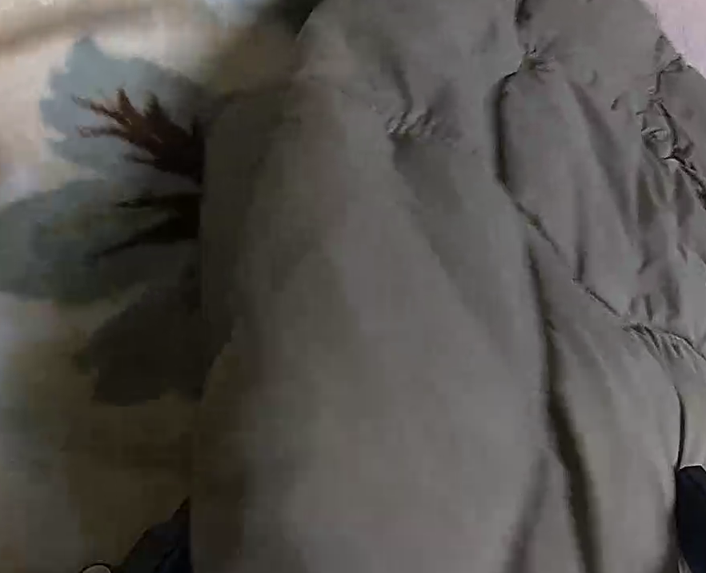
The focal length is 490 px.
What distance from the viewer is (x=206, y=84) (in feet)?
0.52

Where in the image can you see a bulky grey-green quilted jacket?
(478, 273)

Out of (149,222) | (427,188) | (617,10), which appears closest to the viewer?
(427,188)

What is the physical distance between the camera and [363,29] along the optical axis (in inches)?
4.60

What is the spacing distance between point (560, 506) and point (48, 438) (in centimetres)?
11.0

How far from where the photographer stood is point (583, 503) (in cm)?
7.6

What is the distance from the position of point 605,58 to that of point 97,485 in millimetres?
205

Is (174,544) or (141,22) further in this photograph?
(141,22)

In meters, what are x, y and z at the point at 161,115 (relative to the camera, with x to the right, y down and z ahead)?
(-0.063, -0.054, 0.144)

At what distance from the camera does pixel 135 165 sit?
13.3 centimetres

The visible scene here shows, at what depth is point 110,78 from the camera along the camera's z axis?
0.447ft

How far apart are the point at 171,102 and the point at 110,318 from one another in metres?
0.07

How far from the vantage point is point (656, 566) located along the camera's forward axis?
0.07m

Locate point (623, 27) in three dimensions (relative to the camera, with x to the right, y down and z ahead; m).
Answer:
(0.102, -0.109, 0.158)

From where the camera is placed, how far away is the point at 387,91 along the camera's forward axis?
0.369 feet

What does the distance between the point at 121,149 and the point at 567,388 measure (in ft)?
0.44

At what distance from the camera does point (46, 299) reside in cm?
10.5
